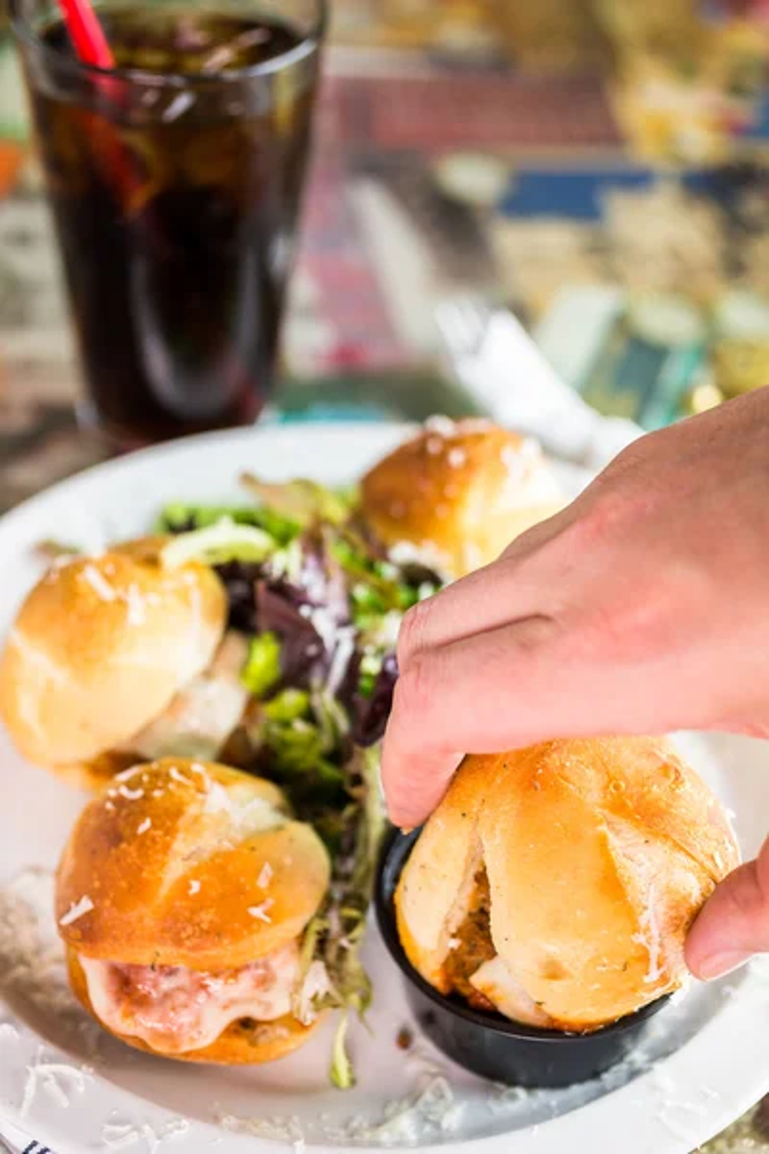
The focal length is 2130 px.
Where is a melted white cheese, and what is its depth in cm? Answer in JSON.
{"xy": [189, 999], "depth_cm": 42.7}
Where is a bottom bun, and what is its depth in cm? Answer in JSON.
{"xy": [225, 1043], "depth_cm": 43.2}
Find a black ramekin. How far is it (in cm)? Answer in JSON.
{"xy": [495, 1031], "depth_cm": 42.2}
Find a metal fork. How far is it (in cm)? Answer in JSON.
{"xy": [523, 383], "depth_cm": 63.5}
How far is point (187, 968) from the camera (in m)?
0.429
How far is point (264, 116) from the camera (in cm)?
54.8
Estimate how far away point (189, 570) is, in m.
0.506
